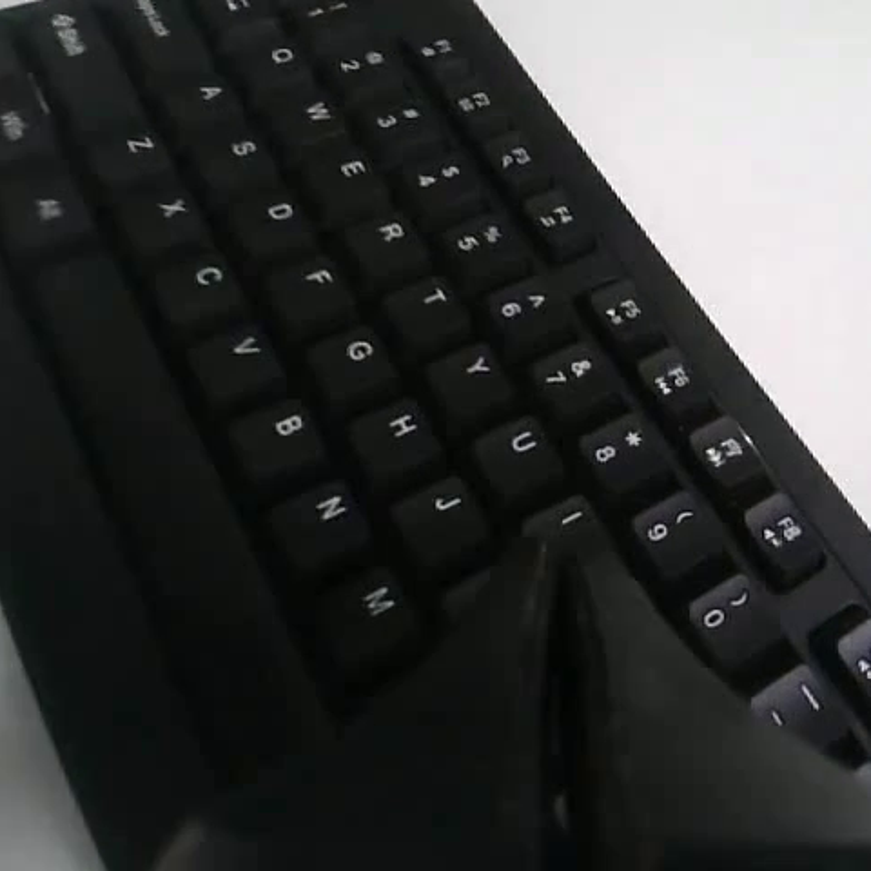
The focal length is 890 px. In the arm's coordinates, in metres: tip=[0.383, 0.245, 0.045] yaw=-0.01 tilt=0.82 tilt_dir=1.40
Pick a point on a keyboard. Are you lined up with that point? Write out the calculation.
Keyboard: pixel (323, 331)
Where the gripper would land if lowered vertically: (514, 690)
Error right in the picture ≈ -0.040 m
Error up in the picture ≈ 0.069 m
Picture right, in the arm's axes = (cos(yaw), sin(yaw)) = (cos(-0.01), sin(-0.01)) = (1.000, -0.010)
Picture up, in the arm's axes = (-sin(yaw), cos(yaw)) = (0.010, 1.000)
Move = error right × picture right + error up × picture up = -0.040 × (1.000, -0.010) + 0.069 × (0.010, 1.000) = (-0.039, 0.069) m
Goal = tip + move = (0.383, 0.245) + (-0.039, 0.069) = (0.344, 0.314) m
Distance to move = √((-0.039)² + 0.069²) = 0.079 m
Lined up (within 0.02 m)? 0.079 ≥ 0.02, so no
